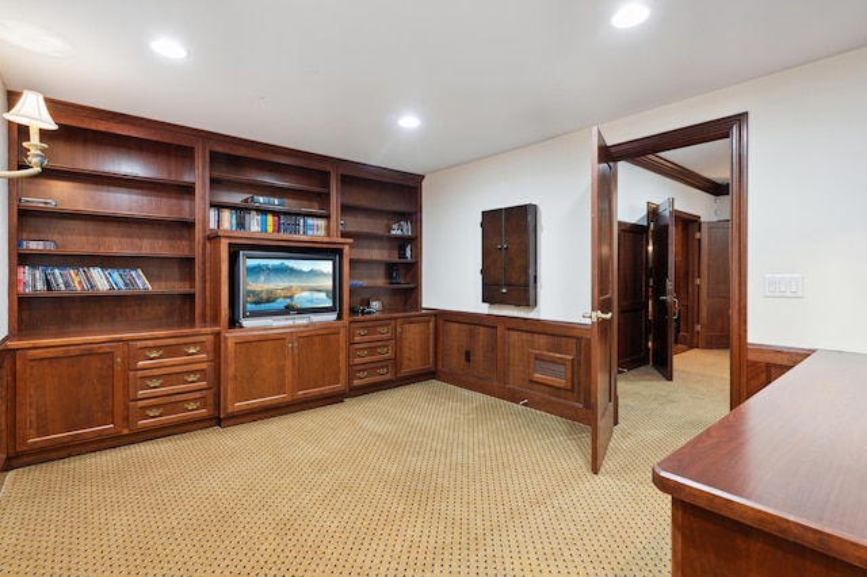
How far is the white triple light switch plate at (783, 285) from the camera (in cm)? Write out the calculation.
Edges: (763, 285), (803, 285)
Real size ≈ 23.1 cm
Apparent size = 803 − 763 = 40 px
Focal length ≈ 420 px
Distance from the camera = focal length × real size ÷ apparent size = 420 × 23.1 ÷ 40 = 242.6 cm
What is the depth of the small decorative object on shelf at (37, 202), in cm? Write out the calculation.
Edges: (18, 200), (57, 203)
Real size ≈ 27.3 cm
Apparent size = √((57 − 18)² + (203 − 200)²) = 39 px
Distance from the camera = focal length × real size ÷ apparent size = 420 × 27.3 ÷ 39 = 294.0 cm
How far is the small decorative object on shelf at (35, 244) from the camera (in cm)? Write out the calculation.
Edges: (18, 244), (57, 245)
Real size ≈ 27.7 cm
Apparent size = √((57 − 18)² + (245 − 244)²) = 39 px
Distance from the camera = focal length × real size ÷ apparent size = 420 × 27.7 ÷ 39 = 298.3 cm
